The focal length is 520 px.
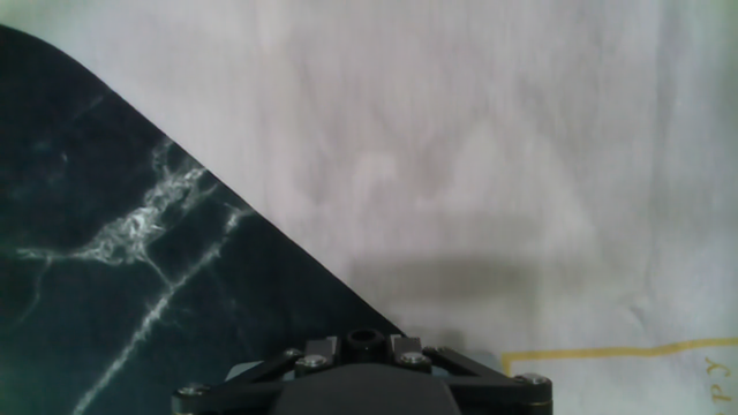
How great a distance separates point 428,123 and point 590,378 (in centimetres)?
19.1

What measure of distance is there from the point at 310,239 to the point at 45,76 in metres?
0.170

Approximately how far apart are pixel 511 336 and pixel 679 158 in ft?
0.471

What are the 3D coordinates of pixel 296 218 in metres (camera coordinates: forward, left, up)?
(0.306, 0.044, -0.010)

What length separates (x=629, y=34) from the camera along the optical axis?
288mm

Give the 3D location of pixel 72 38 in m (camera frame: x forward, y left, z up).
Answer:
(0.280, 0.160, 0.088)

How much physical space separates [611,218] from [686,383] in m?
0.122

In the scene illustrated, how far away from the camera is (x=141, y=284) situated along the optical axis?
313 millimetres

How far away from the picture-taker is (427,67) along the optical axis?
0.290 m

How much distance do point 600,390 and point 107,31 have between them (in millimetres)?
359

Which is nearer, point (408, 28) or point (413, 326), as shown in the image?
point (408, 28)

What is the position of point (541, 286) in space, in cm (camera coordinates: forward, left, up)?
(31.8, -10.3, -5.1)

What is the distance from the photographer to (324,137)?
0.297 meters

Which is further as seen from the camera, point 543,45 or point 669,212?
point 669,212

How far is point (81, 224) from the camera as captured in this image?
0.305m

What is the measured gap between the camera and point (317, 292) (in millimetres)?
316

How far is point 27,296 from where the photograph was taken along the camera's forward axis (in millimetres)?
314

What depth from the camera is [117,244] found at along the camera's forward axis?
30.8 cm

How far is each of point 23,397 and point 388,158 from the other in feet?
0.896

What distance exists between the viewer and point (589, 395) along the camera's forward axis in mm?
333
